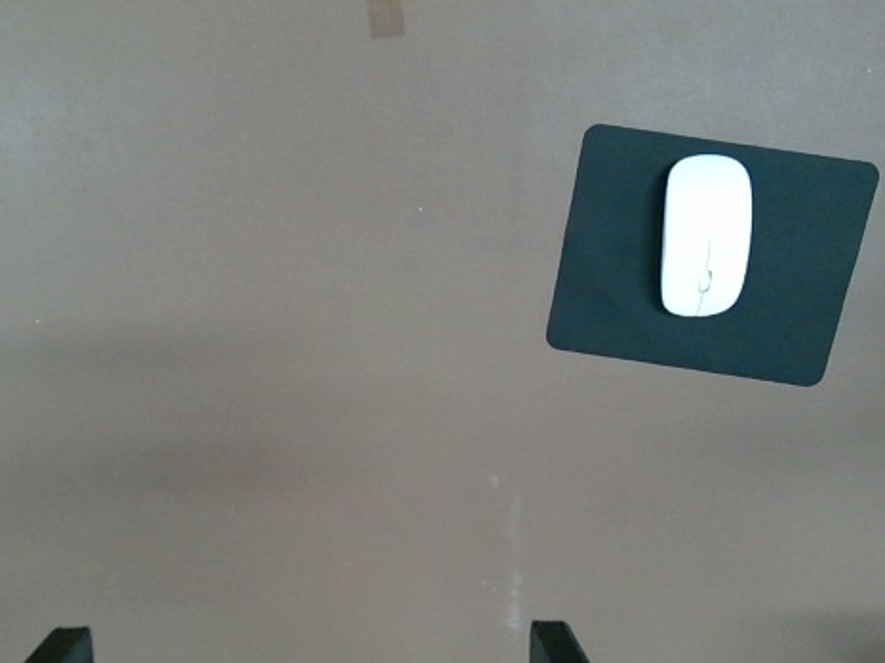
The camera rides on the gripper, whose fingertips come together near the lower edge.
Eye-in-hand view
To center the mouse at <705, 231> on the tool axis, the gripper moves 9.6 inches to the right and 4.7 inches up.
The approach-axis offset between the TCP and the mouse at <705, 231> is 13.8 inches.
